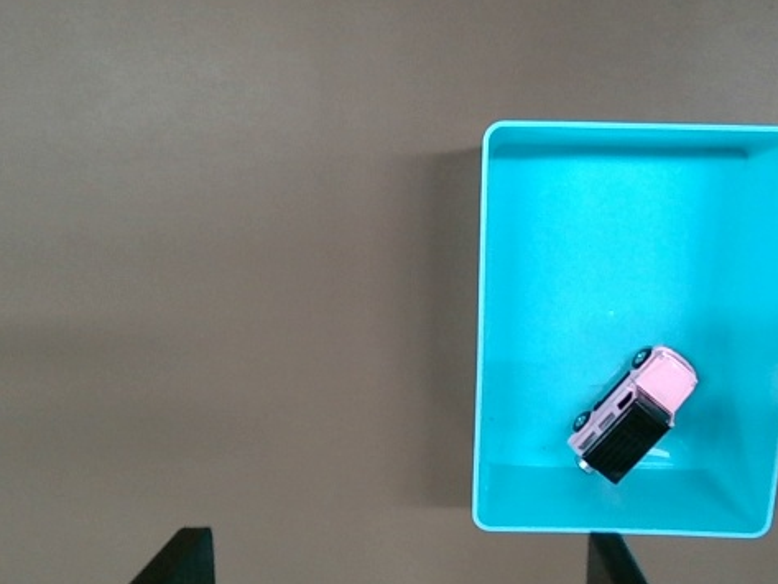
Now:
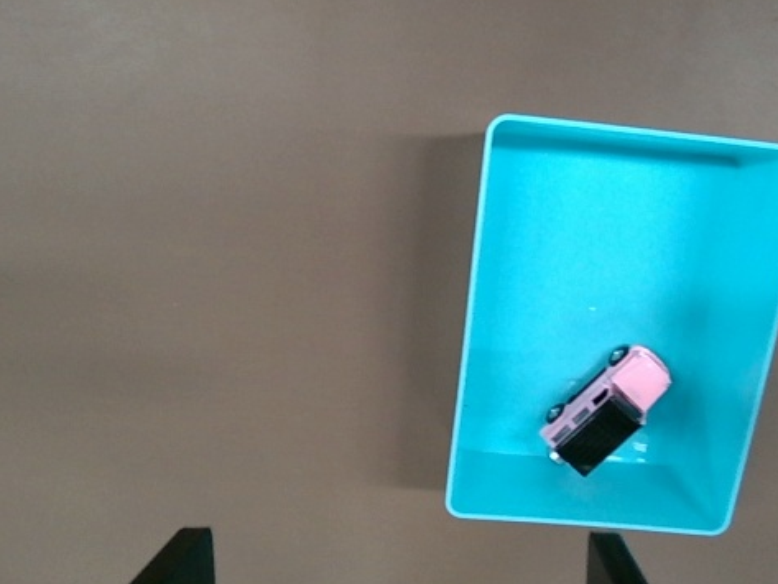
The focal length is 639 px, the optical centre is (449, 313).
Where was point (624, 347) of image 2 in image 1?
[646, 349]
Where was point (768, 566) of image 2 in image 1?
out of view
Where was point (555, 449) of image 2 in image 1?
[582, 458]
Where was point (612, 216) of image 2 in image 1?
[622, 217]
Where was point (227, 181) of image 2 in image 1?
[242, 213]
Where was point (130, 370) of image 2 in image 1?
[161, 404]
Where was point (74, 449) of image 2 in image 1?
[112, 485]
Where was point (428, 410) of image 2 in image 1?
[453, 426]
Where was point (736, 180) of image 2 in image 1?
[746, 170]
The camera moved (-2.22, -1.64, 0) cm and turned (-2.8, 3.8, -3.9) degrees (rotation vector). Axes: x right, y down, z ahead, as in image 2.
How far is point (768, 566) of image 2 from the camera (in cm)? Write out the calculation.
Match in image 1: out of view, so can't triangulate
Estimated depth ≈ 64.6 cm
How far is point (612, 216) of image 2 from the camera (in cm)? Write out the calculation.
Match in image 1: (622, 217)
Lens distortion: small
Without the rotation = (622, 217) rotated by (2.8, -3.8, 3.9) degrees = (586, 197)
Shift in x = 586 - 612 = -26 px
Pixels from centre = 586 - 449 = 137 px
Depth = (focal length * move right - pixels from centre * move ahead) / shift = (639 * (-2.22) - 137 * 0) / (-26) = (-1418.58 - 0) / (-26) = -1418.58 / (-26) = 54.6 cm
